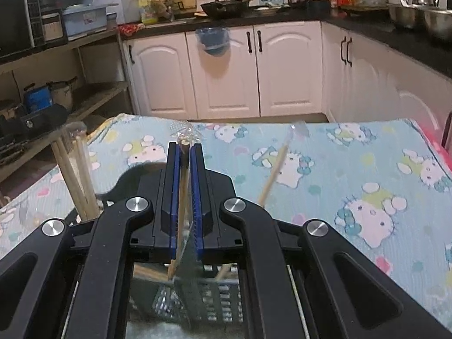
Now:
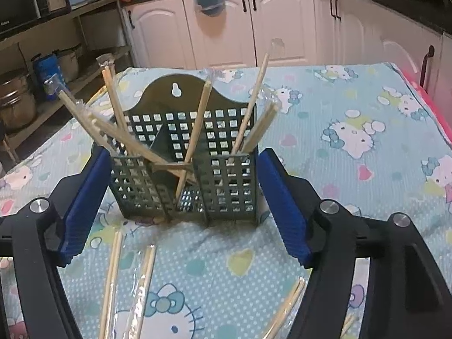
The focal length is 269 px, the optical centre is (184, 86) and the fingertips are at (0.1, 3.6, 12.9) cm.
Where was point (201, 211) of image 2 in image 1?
[185, 317]
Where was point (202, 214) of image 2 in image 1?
[186, 319]
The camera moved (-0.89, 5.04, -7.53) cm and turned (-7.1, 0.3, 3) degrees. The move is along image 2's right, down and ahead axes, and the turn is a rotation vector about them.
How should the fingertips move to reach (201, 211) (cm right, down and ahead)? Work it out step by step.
Match in image 1: (185, 317)
Lens distortion: too large to triangulate
Depth by eye ≈ 28.6 cm
Right of the camera ≈ 2.0 cm
Down from the camera ≈ 14.4 cm
Offset = (right, down, depth) - fingertips = (2.0, 14.4, 28.6) - (0.1, 3.6, 12.9) = (1.9, 10.8, 15.7) cm
Is that point where the fingertips would close? no
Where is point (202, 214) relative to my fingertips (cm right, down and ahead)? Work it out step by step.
Match in image 1: (186, 319)
Lens distortion: too large to triangulate
Depth by eye ≈ 28.8 cm
Right of the camera ≈ 2.1 cm
Down from the camera ≈ 15.0 cm
Offset = (right, down, depth) - fingertips = (2.1, 15.0, 28.8) - (0.1, 3.6, 12.9) = (2.0, 11.4, 15.9) cm
Is that point where the fingertips would close? no
